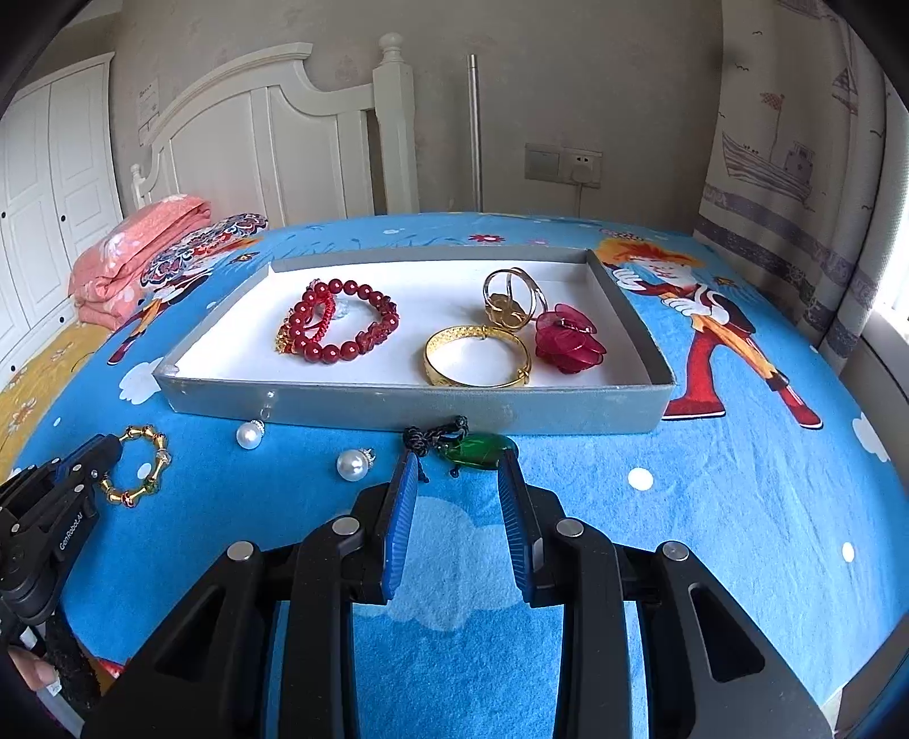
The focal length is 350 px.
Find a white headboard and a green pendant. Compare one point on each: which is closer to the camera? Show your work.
White headboard: pixel (250, 137), depth: about 74.4 cm
Green pendant: pixel (481, 450), depth: about 14.7 cm
Depths: 14.7 < 74.4
Answer: green pendant
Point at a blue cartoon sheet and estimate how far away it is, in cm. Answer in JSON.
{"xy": [440, 655], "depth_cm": 8.8}
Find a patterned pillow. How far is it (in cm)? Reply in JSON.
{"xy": [209, 240], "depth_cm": 60.2}
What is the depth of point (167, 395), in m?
0.167
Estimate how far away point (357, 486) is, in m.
0.142
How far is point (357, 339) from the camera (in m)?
0.206
